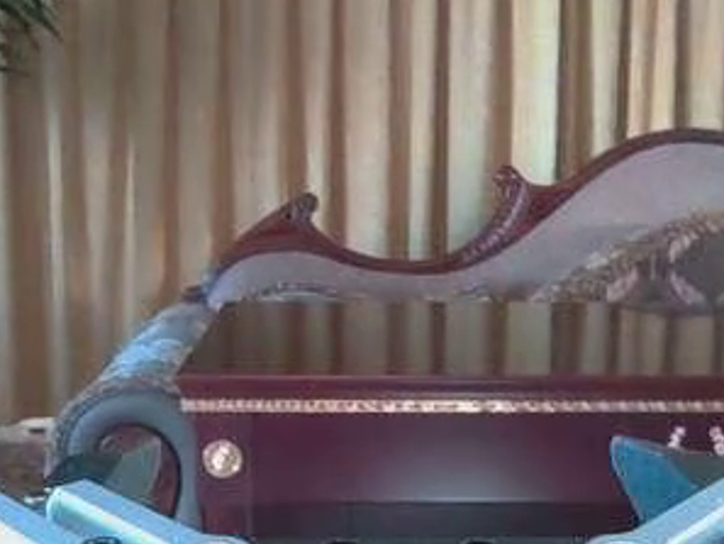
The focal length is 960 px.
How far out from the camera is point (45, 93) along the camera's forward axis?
123.76 inches

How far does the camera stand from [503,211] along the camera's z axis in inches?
106.94

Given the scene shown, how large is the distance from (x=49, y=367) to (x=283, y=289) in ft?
3.97

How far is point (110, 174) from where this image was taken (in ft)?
10.48

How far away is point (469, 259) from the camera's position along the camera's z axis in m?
2.69

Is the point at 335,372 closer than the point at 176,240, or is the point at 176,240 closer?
the point at 335,372

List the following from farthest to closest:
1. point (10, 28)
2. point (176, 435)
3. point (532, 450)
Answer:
point (10, 28)
point (176, 435)
point (532, 450)

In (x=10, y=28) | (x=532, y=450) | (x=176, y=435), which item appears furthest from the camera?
(x=10, y=28)

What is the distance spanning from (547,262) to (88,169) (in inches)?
61.09

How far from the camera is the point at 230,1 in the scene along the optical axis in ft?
10.25

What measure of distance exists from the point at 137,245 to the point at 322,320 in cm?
199.1

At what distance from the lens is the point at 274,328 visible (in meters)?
1.33

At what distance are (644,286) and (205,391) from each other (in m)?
1.62

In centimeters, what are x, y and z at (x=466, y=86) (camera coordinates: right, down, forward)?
(34.6, -61.5, 317.0)

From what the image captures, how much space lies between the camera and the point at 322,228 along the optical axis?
10.625 feet

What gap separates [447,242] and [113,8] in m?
1.35

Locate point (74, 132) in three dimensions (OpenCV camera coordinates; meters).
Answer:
(-0.959, -0.464, 3.168)

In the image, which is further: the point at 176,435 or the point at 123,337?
the point at 123,337

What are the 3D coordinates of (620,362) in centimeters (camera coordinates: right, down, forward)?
(30.7, 10.7, 115.7)

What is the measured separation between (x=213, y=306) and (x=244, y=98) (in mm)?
885

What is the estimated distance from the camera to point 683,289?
2438 millimetres

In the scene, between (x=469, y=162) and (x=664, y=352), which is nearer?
(x=664, y=352)

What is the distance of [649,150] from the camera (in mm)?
2668
